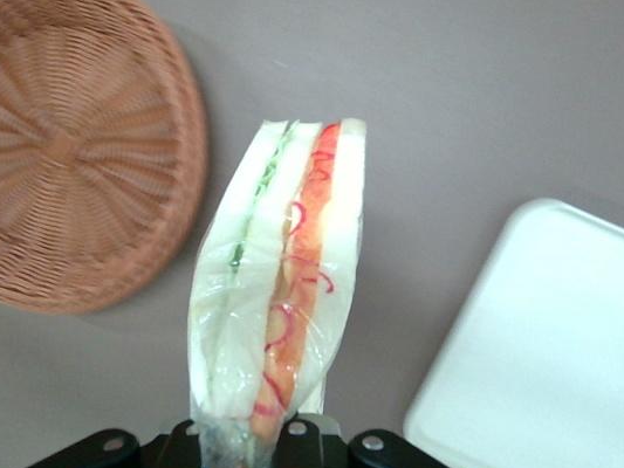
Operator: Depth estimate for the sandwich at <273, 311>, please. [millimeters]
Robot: 134 mm
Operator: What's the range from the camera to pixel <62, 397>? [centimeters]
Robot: 46 cm
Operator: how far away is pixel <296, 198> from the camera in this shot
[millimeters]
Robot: 155 mm
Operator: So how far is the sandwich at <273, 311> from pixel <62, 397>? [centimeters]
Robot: 44 cm
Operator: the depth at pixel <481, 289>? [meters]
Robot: 0.41 m
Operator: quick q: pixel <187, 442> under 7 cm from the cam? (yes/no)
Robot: No
